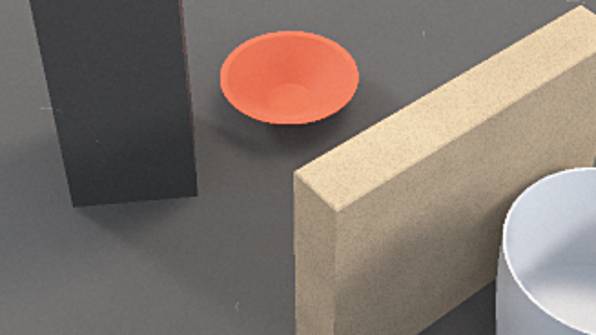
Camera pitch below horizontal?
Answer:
47°
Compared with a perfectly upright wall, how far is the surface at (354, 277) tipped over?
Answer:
0°
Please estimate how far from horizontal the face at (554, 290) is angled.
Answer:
0°
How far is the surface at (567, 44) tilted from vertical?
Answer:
90°
